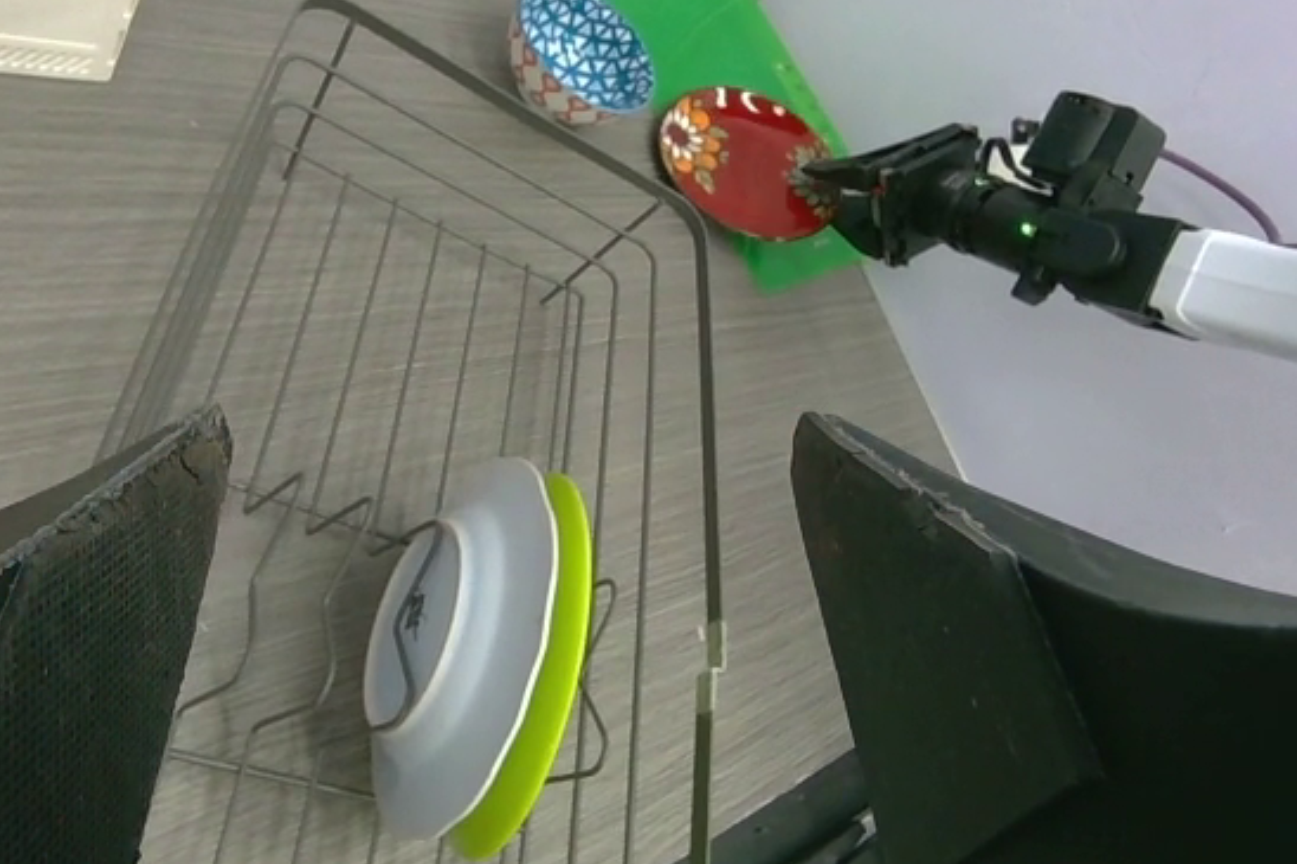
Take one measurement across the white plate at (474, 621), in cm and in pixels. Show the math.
True size: about 14.0 cm
Opposite edges: (409, 835), (504, 459)
Size in pixels = sqrt((504 - 409)^2 + (835 - 459)^2) = 388 px
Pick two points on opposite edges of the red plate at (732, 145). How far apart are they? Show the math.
True size: about 15.1 cm
Opposite edges: (680, 102), (822, 227)
Size in pixels = sqrt((822 - 680)^2 + (227 - 102)^2) = 189 px
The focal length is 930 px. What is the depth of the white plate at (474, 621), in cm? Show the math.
Depth = focal length * true size / size in pixels = 930 * 14.0 / 388 = 33.6 cm
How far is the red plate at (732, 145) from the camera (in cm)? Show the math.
Depth = focal length * true size / size in pixels = 930 * 15.1 / 189 = 74.3 cm
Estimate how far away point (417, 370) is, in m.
0.51
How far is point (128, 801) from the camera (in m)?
0.11
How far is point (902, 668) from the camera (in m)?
0.11
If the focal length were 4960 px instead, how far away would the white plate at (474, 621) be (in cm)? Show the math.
Depth = focal length * true size / size in pixels = 4960 * 14.0 / 388 = 179.0 cm
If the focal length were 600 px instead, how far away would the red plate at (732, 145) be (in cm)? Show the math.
Depth = focal length * true size / size in pixels = 600 * 15.1 / 189 = 47.9 cm
